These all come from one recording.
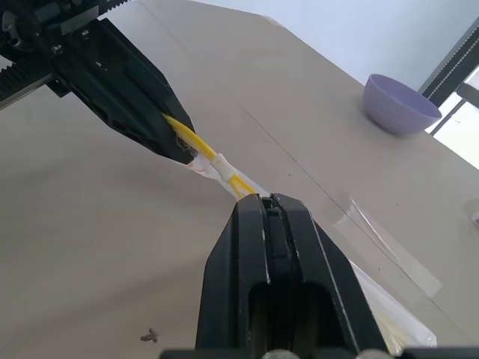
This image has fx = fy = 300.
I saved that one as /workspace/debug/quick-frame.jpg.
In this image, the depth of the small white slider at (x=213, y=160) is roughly 14 cm.
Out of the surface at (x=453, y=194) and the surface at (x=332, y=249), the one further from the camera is the surface at (x=453, y=194).
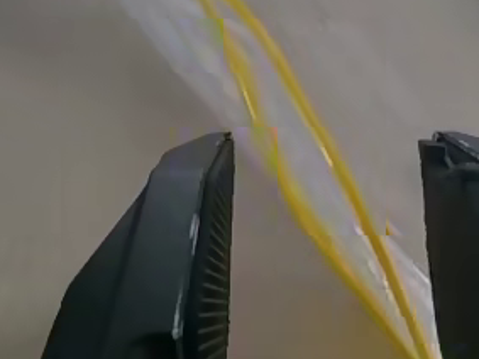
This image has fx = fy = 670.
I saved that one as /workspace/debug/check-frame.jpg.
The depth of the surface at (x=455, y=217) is 8 cm.
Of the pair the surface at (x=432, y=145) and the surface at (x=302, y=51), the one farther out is the surface at (x=302, y=51).
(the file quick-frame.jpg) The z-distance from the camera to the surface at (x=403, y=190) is 36 cm.
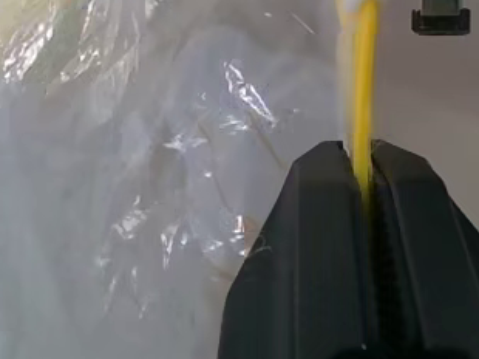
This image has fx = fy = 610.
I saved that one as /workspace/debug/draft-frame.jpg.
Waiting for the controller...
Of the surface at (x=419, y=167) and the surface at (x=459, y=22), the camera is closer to the surface at (x=419, y=167).
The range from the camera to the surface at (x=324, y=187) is 8 cm.
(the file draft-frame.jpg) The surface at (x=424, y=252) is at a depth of 7 cm.
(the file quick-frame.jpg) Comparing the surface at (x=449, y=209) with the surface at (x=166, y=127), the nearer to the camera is the surface at (x=166, y=127).
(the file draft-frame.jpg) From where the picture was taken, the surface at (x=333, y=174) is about 8 cm away.
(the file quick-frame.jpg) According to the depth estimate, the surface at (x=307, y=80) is 54 cm from the camera.
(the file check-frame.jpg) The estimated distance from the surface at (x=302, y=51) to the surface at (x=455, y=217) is 23 cm.
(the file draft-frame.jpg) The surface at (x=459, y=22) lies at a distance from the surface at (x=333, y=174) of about 6 cm.
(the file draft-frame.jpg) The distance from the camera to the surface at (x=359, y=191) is 8 cm.
